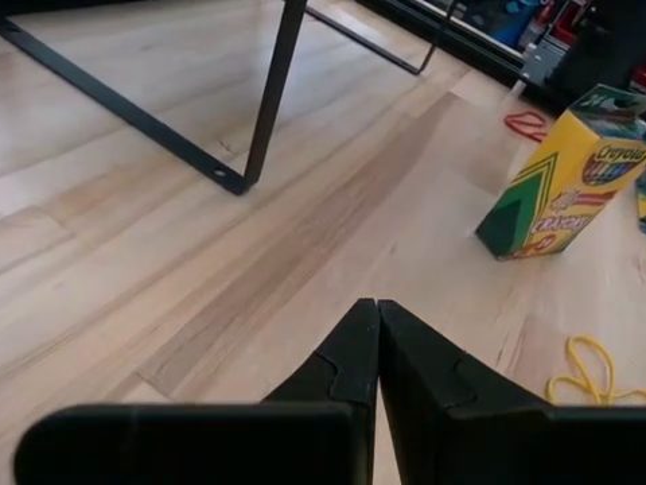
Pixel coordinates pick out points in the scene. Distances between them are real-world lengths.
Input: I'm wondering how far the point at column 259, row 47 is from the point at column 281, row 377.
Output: Roughly 31.1 centimetres.
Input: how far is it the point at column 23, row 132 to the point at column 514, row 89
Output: Around 49.8 centimetres.
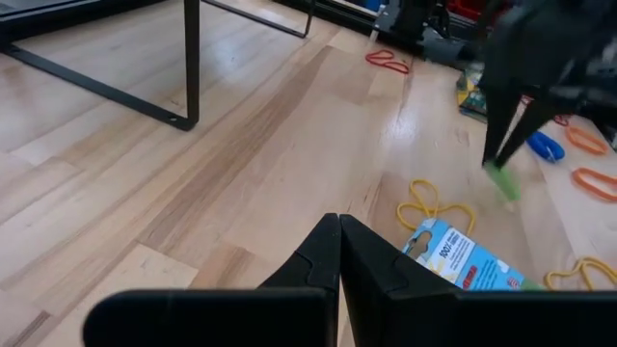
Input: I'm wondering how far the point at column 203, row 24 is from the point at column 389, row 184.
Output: Roughly 35.8 centimetres.
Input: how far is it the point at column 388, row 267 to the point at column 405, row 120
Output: Around 34.2 centimetres.
